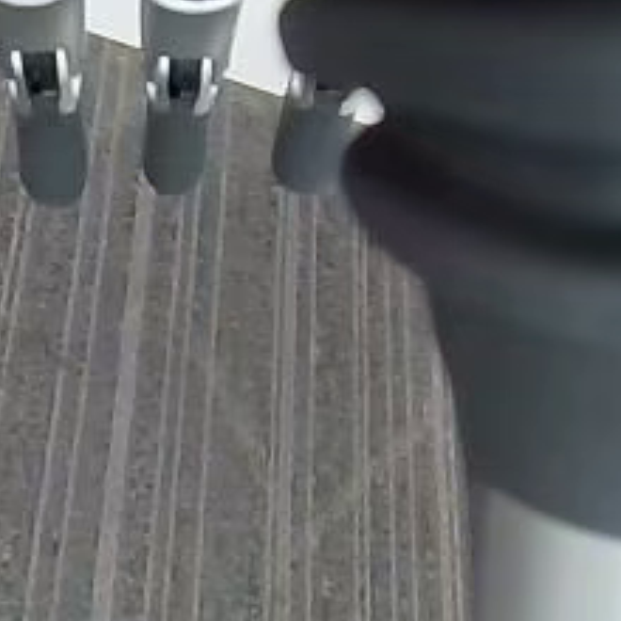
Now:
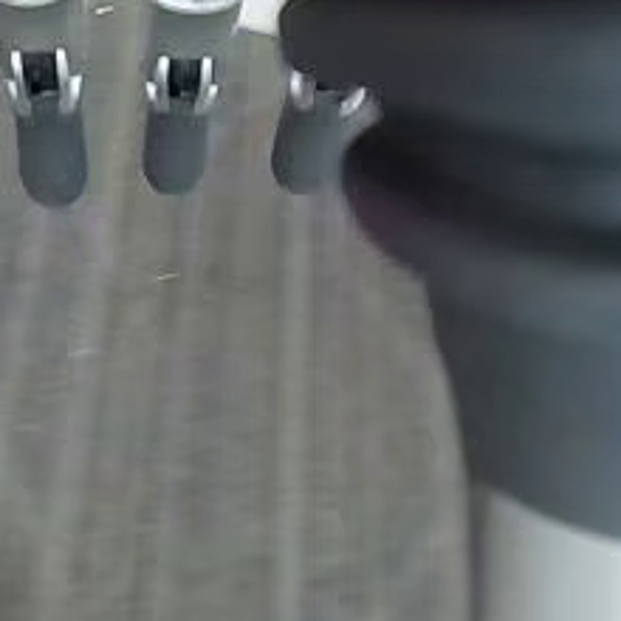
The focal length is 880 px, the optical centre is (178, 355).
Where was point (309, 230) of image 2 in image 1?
[146, 285]
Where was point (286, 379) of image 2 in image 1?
[104, 478]
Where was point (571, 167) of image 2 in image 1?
on the gripper
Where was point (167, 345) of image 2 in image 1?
out of view
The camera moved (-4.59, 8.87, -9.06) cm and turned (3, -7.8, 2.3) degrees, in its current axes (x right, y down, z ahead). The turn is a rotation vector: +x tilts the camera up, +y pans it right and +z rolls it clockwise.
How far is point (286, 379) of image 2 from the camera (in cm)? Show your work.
In image 1: (104, 478)
Lens distortion: small
Corrected for the turn = (104, 478) rotated by (-3, 7.8, -2.3) degrees = (230, 526)
Parallax in y = 526 - 379 = 147 px
Pixels from centre = 526 - 355 = 171 px
Depth = (focal length * move down - pixels from centre * move ahead) / parallax = (880 * 8.87 - 171 * (-9.06)) / 147 = (7805.6 - (-1549.26)) / 147 = 9354.86 / 147 = 63.6 cm
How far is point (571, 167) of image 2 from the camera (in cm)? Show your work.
In image 1: it moves with the camera, so can't triangulate
Depth ≈ 5.3 cm
